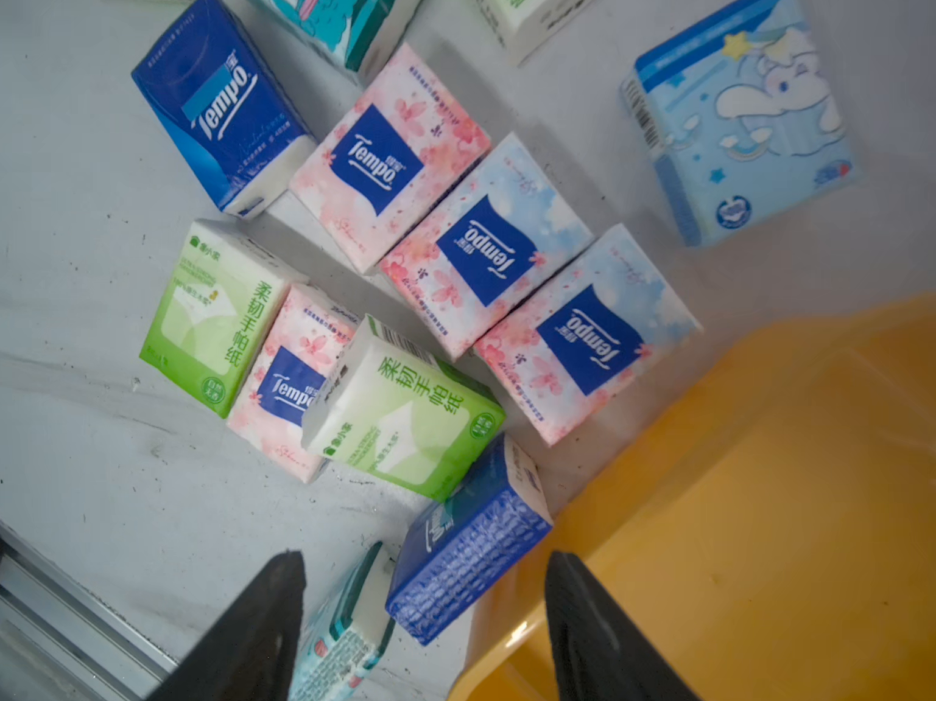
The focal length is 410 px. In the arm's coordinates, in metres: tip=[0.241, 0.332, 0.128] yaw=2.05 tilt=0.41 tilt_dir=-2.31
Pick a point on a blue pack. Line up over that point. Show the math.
Blue pack: at (466, 540)
Spot straight below the gripper: (457, 452)
Offset right in the picture ≈ 0.005 m
Offset up in the picture ≈ -0.026 m
Picture right, in the arm's axes = (cos(yaw), sin(yaw)) = (cos(2.05), sin(2.05)) = (-0.461, 0.887)
Picture up, in the arm's axes = (-sin(yaw), cos(yaw)) = (-0.887, -0.461)
Move = offset right × picture right + offset up × picture up = 0.005 × (-0.461, 0.887) + (-0.026) × (-0.887, -0.461) = (0.021, 0.016) m
Target = tip + move = (0.241, 0.332) + (0.021, 0.016) = (0.262, 0.348) m
Distance to move = √(0.021² + 0.016²) = 0.026 m
Lined up before moving (within 0.02 m)? 0.026 ≥ 0.02, so no
